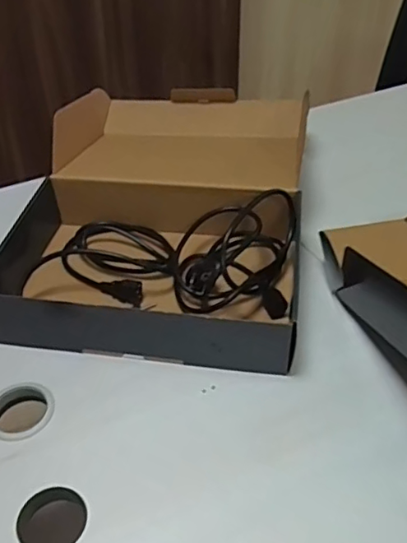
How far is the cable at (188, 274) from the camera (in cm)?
68.9
